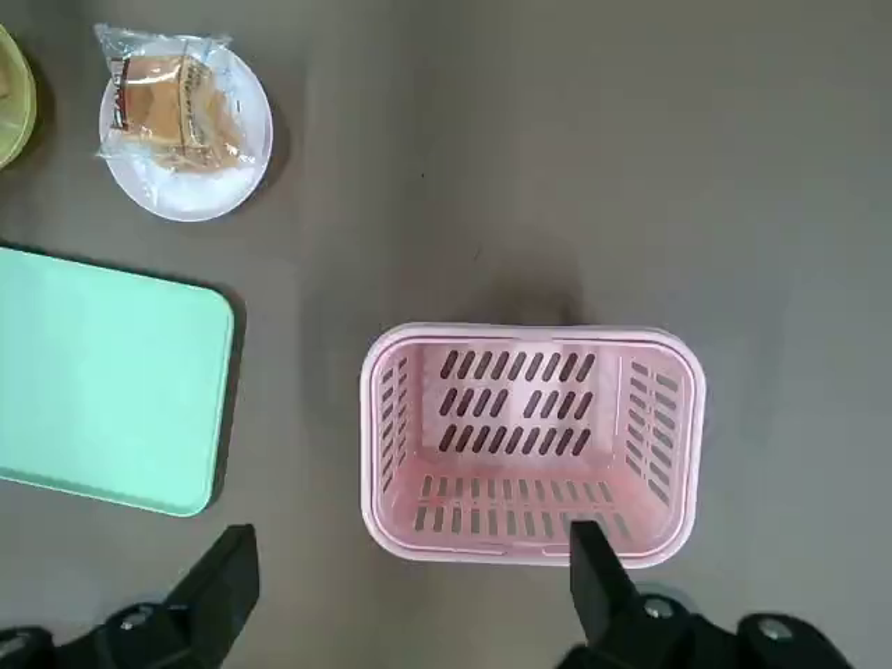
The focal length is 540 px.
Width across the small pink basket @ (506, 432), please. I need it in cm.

27.4 centimetres

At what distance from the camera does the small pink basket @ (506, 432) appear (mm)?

593 millimetres

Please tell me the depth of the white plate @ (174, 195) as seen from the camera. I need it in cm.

57.4 centimetres

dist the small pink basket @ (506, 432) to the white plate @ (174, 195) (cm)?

44.0 centimetres

